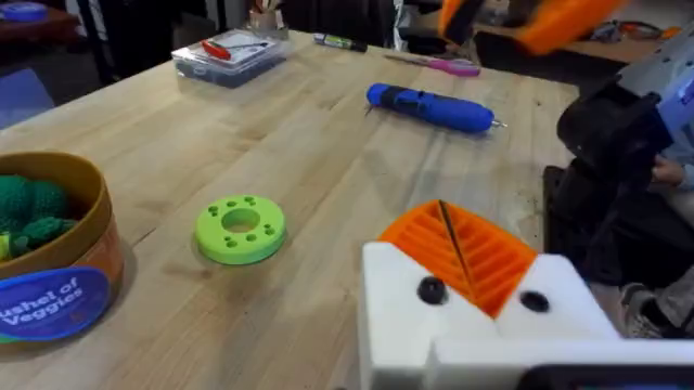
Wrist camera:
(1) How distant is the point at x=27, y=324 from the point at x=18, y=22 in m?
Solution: 1.430 meters
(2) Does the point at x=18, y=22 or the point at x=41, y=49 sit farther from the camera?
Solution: The point at x=41, y=49
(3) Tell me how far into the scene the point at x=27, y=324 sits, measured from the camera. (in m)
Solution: 0.260 meters
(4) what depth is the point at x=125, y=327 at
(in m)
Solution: 0.313 meters
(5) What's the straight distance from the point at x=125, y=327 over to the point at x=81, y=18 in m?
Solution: 2.799 meters
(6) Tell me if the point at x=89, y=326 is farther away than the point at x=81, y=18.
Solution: No
